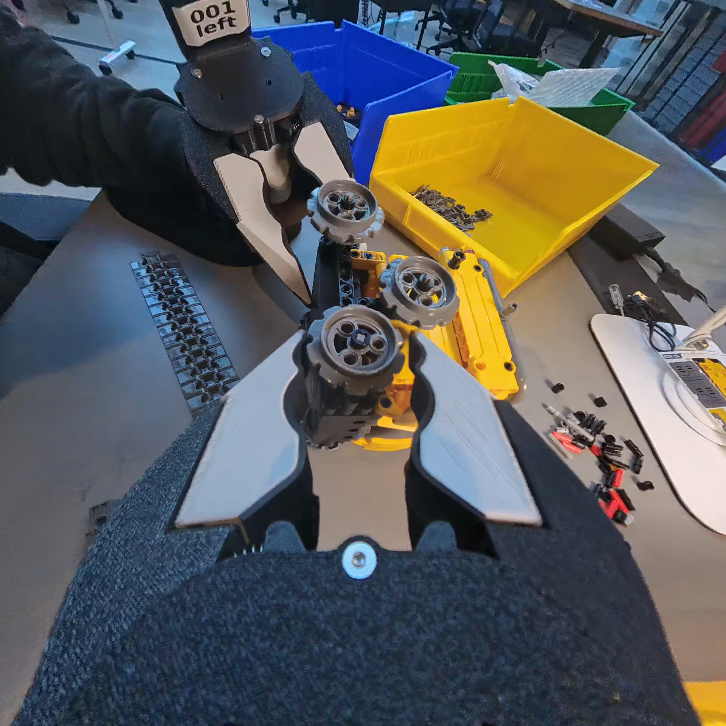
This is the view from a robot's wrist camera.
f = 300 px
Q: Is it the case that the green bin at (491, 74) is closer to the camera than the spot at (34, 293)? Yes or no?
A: no
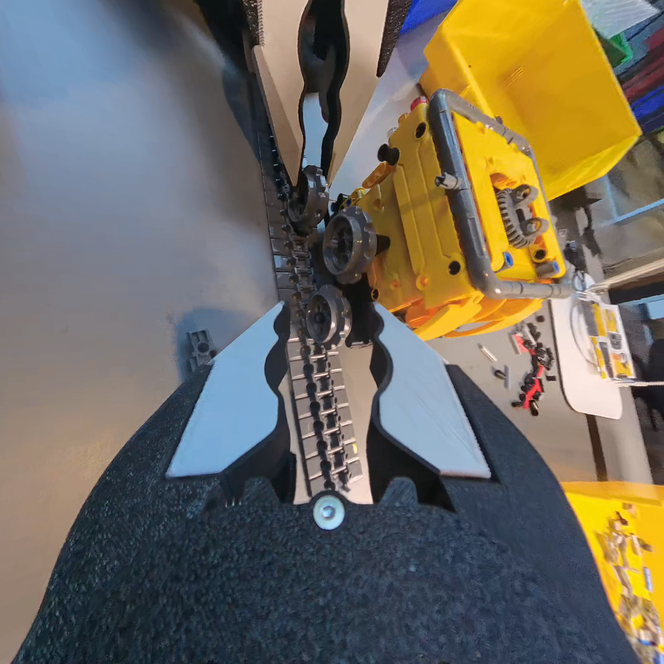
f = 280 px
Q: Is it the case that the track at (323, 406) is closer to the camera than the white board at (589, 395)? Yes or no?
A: yes
